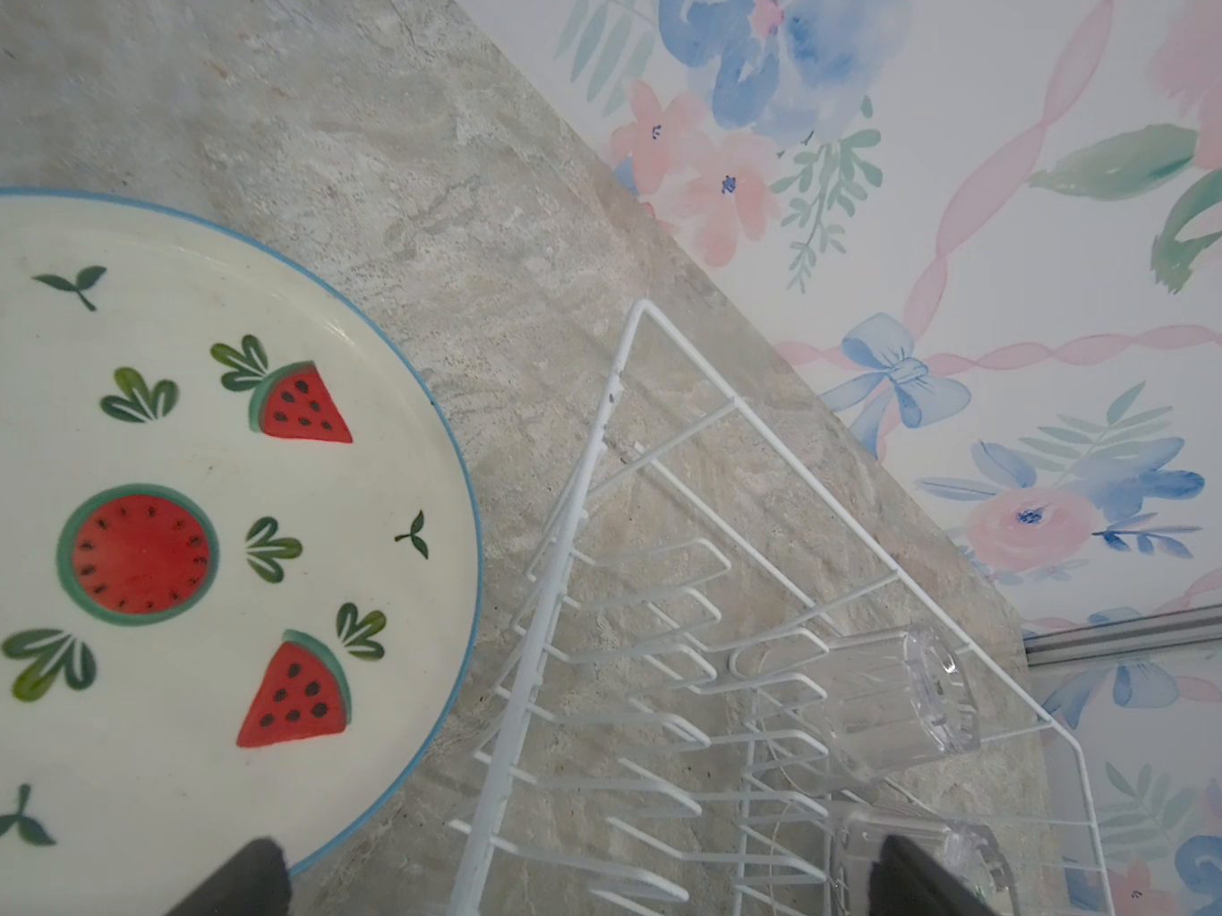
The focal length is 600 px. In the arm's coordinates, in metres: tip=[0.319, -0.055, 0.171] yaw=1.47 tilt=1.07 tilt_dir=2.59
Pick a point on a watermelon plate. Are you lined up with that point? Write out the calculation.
Watermelon plate: pixel (13, 549)
Spot straight below the gripper: (322, 853)
Error right in the image ≈ -0.093 m
Error up in the image ≈ 0.072 m
Image right, in the arm's axes = (cos(yaw), sin(yaw)) = (cos(1.47), sin(1.47)) = (0.101, 0.995)
Image up, in the arm's axes = (-sin(yaw), cos(yaw)) = (-0.995, 0.101)
Move = error right × image right + error up × image up = -0.093 × (0.101, 0.995) + 0.072 × (-0.995, 0.101) = (-0.081, -0.085) m
Target = tip + move = (0.319, -0.055) + (-0.081, -0.085) = (0.238, -0.140) m
Length of the move = √((-0.081)² + (-0.085)²) = 0.117 m
Lined up (within 0.02 m)? 0.117 ≥ 0.02, so no
